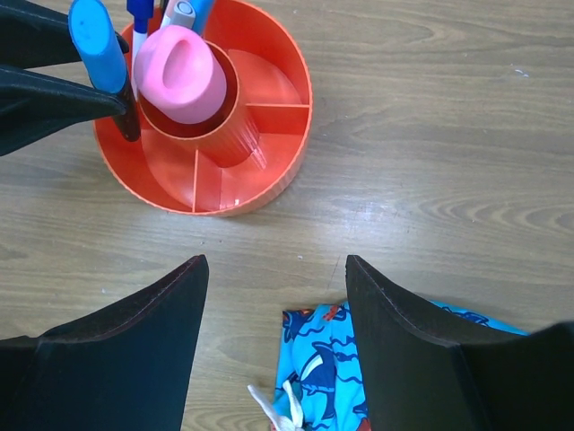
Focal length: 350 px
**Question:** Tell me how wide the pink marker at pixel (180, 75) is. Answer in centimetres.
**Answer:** ~4.9 cm.

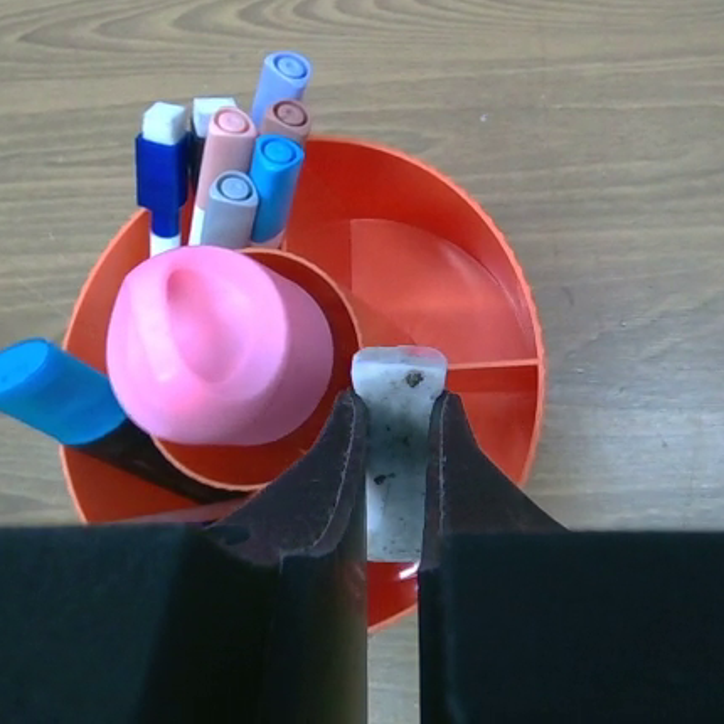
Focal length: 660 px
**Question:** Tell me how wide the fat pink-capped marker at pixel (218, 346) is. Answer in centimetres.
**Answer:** ~4.9 cm.

